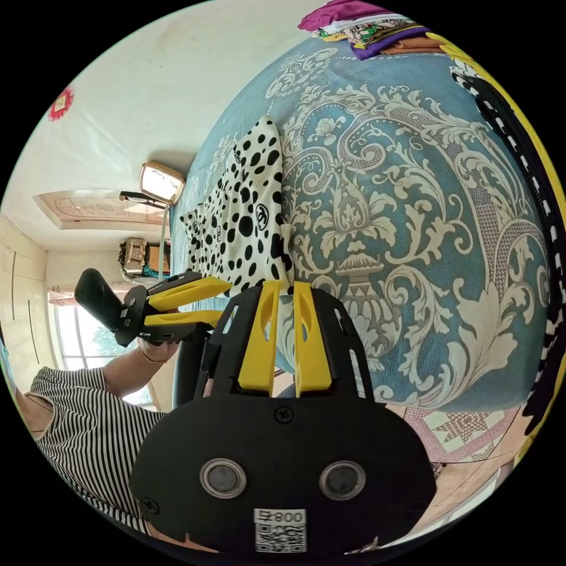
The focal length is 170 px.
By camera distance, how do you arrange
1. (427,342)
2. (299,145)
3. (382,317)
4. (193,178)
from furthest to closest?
(193,178) → (299,145) → (382,317) → (427,342)

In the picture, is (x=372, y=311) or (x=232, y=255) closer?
(x=372, y=311)

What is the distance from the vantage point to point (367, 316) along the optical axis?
0.172 meters

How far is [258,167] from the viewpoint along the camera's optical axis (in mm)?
307

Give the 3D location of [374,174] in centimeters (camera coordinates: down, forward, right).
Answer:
(-14.0, 15.9, 11.2)

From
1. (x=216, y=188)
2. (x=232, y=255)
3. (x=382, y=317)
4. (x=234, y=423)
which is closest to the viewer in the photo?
(x=234, y=423)

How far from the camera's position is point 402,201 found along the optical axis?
0.455 ft

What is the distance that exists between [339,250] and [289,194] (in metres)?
0.151

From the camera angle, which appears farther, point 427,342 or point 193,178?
point 193,178

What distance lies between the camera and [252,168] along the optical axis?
321 mm

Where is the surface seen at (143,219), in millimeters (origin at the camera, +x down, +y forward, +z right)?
(-1158, 2040, -2393)

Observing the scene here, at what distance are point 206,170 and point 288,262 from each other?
0.868 metres

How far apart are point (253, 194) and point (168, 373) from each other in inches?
196.02

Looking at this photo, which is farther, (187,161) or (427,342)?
(187,161)

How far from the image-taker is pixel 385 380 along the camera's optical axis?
149mm

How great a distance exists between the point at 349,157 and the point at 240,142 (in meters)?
0.330

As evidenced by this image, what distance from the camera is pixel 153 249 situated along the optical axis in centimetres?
277.4

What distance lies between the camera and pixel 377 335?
162mm

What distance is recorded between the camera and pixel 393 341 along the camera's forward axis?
0.148m

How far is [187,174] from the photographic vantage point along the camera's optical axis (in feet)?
3.732

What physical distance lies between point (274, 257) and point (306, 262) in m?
0.054

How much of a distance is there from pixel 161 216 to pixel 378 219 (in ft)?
10.118

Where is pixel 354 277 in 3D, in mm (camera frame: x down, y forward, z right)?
(-12, 187, 83)
